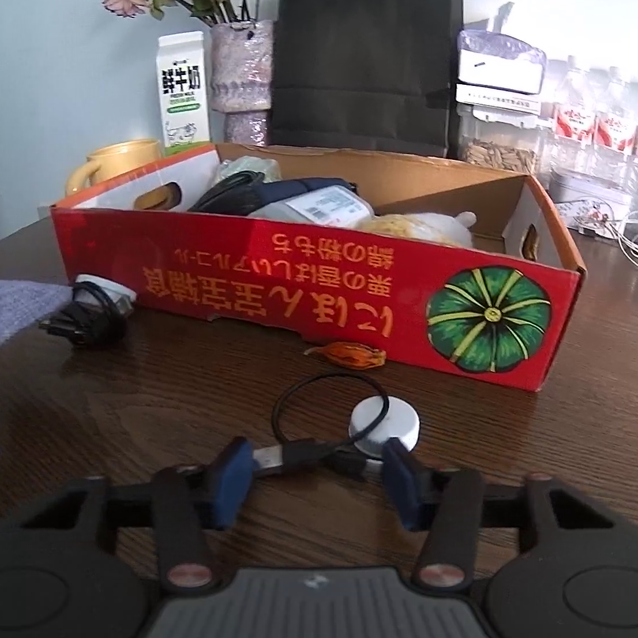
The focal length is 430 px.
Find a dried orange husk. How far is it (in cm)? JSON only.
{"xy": [352, 356], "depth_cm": 21.5}
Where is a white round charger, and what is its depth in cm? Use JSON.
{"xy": [386, 420], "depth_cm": 17.7}
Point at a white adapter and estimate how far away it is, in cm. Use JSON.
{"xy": [117, 291], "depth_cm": 23.1}
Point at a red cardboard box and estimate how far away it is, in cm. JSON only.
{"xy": [259, 278], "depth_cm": 22.1}
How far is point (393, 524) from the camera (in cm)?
14.7
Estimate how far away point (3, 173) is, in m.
1.133
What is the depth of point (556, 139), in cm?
46.0
